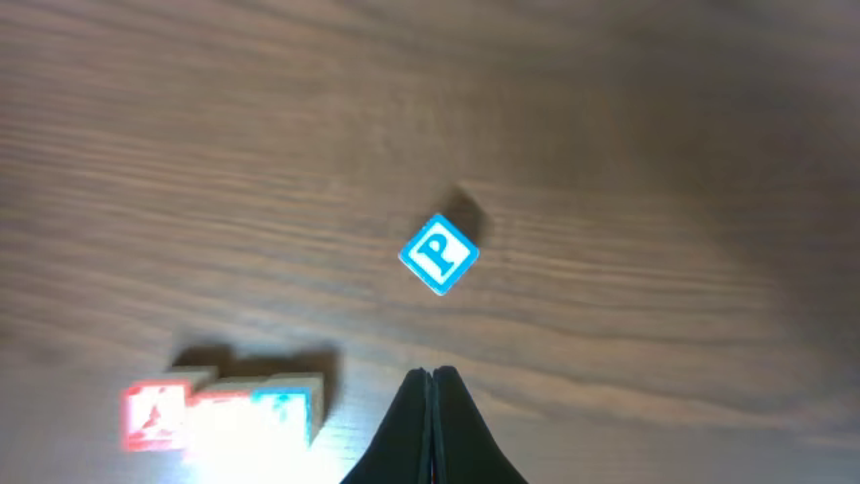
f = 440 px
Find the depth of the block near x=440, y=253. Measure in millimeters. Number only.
217
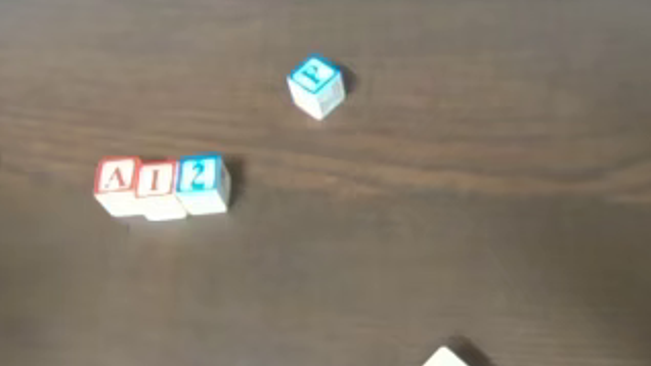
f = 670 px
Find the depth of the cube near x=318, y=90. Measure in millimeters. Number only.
486
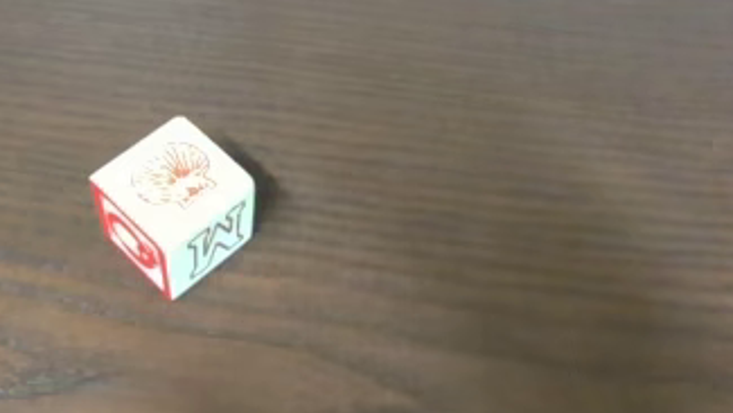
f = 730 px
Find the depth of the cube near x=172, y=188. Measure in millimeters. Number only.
182
